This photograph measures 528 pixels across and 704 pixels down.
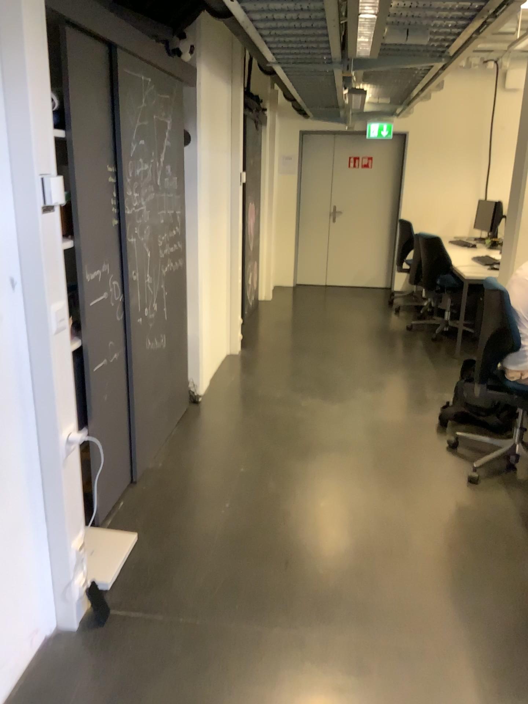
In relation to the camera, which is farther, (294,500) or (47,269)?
(294,500)

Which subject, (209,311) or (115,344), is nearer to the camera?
(115,344)

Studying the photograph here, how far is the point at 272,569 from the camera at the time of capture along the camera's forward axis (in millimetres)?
2363

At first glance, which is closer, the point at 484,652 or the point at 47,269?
the point at 47,269

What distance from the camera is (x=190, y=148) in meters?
3.59

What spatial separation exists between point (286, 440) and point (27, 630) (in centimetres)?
186

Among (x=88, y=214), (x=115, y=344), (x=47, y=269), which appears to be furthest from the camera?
(x=115, y=344)

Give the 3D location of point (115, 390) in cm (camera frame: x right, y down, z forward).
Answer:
(-67, 21, 267)

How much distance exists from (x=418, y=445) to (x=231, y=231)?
2456 mm

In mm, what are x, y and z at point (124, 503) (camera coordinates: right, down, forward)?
(-661, 756, 2793)

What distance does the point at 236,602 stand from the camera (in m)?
2.18

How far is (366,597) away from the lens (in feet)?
7.31

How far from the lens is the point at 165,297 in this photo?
3314mm

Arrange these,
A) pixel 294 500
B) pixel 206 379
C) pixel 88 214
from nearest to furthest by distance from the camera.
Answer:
1. pixel 88 214
2. pixel 294 500
3. pixel 206 379

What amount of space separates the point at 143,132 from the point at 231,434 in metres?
1.77

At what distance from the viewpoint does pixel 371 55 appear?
9.39ft

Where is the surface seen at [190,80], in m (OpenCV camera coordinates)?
(-0.43, -1.55, 3.43)

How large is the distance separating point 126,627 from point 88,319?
3.77 ft

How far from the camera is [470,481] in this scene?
3074 millimetres

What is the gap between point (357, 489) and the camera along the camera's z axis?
297 centimetres

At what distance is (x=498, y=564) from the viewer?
244 centimetres

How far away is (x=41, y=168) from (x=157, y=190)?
4.81ft

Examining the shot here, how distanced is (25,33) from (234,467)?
7.34 feet
